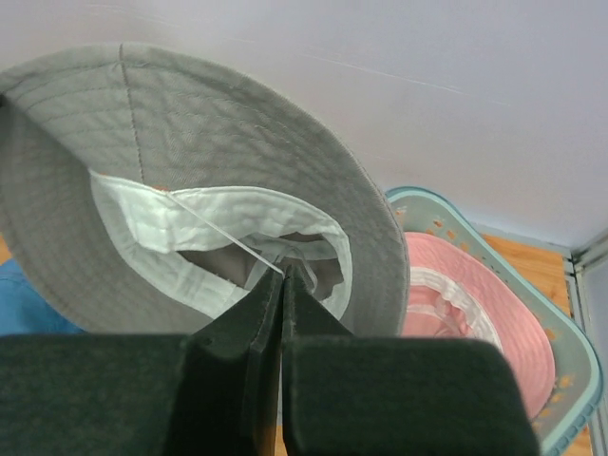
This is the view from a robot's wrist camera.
Looking at point column 57, row 110 and point column 387, row 89, the one further back is point column 387, row 89.
Between point column 428, row 77 and point column 566, row 287, the one that comes first in depth is point column 428, row 77.
From where the picture was taken, point column 438, row 422 is about 29 mm away.
The actual distance between point column 428, row 77 and point column 387, row 89 is close to 57 mm.
The vector from point column 438, row 422 to point column 566, row 287 has a length of 738 mm.
Between point column 57, row 110 and point column 213, row 170, the distance is 69 mm.
The distance from the camera to point column 213, row 170 is 145 mm.
